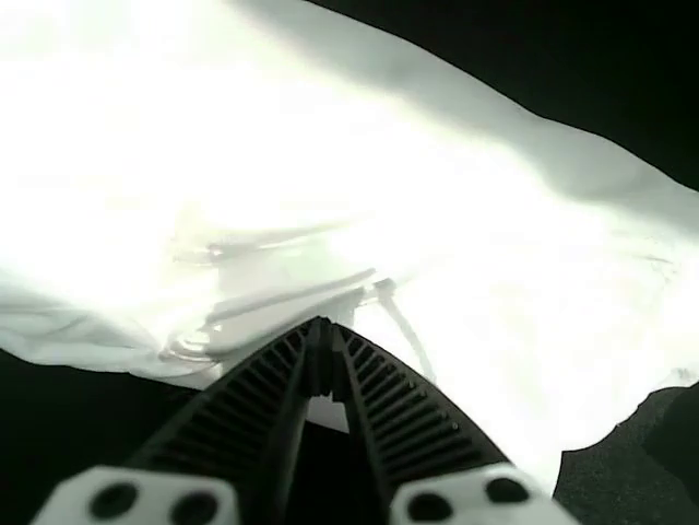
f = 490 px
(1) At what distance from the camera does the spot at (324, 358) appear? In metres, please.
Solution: 0.122 metres
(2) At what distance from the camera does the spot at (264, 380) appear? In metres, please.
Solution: 0.106 metres
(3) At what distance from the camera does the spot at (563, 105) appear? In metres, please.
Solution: 0.153 metres
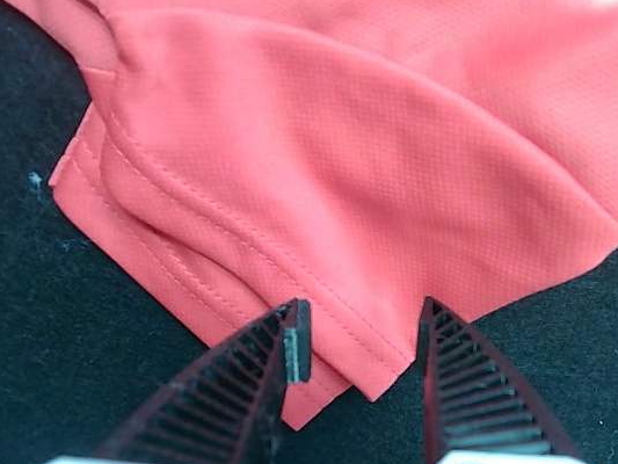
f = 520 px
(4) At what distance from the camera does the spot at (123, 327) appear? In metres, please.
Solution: 0.182 metres
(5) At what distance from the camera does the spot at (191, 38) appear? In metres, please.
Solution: 0.141 metres
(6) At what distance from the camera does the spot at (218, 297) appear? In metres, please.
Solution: 0.163 metres
